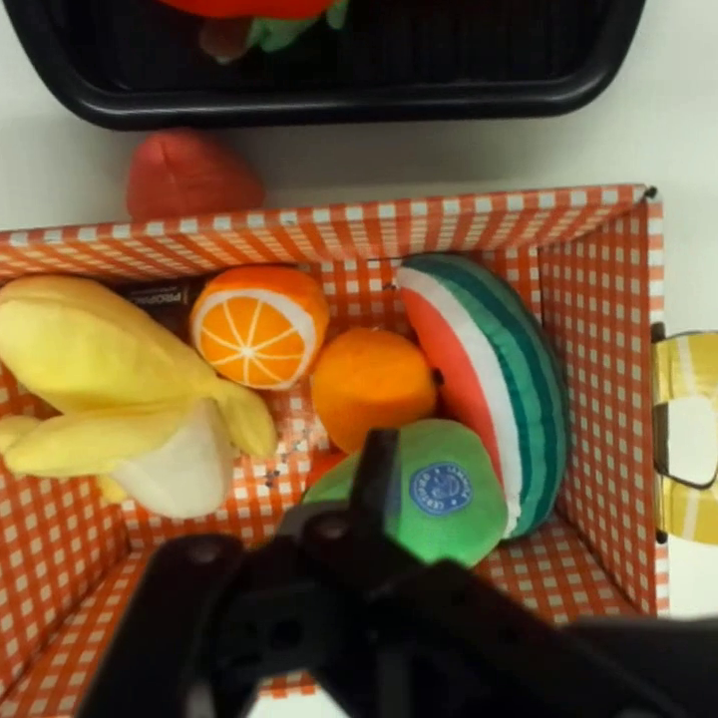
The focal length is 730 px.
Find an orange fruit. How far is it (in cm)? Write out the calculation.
Pixel: (372, 384)
Endpoints: (314, 408), (425, 356)
Apparent span = √((425 − 314)² + (408 − 356)²) = 123 px
Physical span ≈ 5.1 cm
Distance from the camera = focal length × physical span ÷ apparent span = 730 × 5.1 ÷ 123 = 30.3 cm
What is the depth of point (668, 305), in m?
0.354
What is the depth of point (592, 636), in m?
0.092
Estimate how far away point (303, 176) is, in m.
0.325
